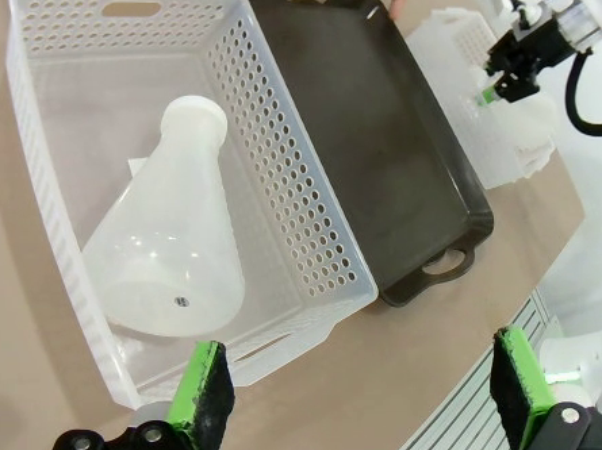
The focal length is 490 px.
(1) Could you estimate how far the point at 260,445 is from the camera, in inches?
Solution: Somewhere near 13.9 inches.
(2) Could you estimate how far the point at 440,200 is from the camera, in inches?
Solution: Somewhere near 24.0 inches.
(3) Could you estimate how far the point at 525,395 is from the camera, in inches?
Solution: Somewhere near 4.0 inches.
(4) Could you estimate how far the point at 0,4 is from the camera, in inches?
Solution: Somewhere near 12.8 inches.
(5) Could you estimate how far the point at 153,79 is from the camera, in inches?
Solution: Somewhere near 15.8 inches.
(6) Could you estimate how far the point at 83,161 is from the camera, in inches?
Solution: Somewhere near 13.4 inches.
